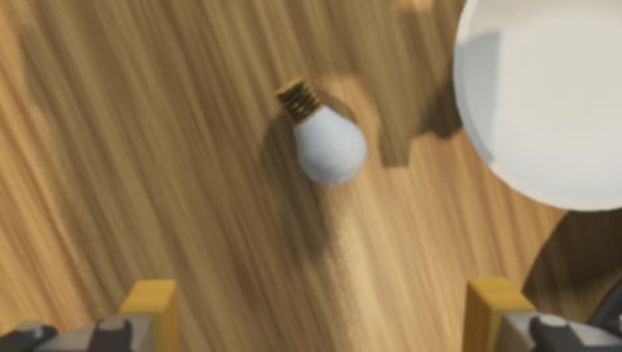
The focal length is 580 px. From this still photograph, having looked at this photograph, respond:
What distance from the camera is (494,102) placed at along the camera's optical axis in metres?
0.19

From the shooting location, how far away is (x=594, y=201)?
188mm

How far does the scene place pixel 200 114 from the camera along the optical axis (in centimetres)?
19.4

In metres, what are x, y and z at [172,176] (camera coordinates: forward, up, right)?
(0.198, 0.000, -0.048)

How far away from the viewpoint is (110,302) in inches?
8.12

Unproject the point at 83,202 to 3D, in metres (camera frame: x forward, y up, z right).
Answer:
(0.197, -0.009, -0.079)

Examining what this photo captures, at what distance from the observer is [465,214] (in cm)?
20.9

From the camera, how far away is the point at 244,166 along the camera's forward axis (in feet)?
0.65

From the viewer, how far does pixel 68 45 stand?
0.610 feet

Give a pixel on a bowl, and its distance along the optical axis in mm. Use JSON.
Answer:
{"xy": [613, 45], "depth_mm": 196}

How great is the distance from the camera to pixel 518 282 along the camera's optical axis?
217 mm

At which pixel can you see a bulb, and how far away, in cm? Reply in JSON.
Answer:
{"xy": [322, 136], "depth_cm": 17.9}
